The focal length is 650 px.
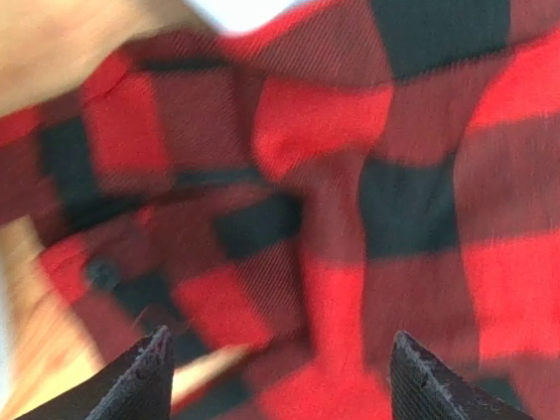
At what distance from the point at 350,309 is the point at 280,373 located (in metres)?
0.04

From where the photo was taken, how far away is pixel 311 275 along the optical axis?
0.20 meters

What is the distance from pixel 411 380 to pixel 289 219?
0.329 feet

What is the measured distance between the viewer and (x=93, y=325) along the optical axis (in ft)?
0.72

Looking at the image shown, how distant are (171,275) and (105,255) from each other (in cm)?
2.3

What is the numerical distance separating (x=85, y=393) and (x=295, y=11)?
12.6cm

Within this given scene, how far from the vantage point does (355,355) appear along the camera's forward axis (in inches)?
8.68

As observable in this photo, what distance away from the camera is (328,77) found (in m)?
0.20

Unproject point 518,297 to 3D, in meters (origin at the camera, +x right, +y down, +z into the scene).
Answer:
(0.081, 0.030, 0.216)

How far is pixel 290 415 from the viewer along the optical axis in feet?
0.74

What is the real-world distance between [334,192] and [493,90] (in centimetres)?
6.1

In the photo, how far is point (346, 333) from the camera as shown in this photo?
0.21 metres

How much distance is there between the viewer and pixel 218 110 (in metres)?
0.20

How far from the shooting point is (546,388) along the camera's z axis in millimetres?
222

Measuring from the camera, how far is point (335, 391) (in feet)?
0.73

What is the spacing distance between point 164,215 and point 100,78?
1.86 inches

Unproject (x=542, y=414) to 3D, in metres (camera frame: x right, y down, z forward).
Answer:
(0.093, 0.073, 0.223)

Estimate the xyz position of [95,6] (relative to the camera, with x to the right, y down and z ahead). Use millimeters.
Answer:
(-58, -63, 207)
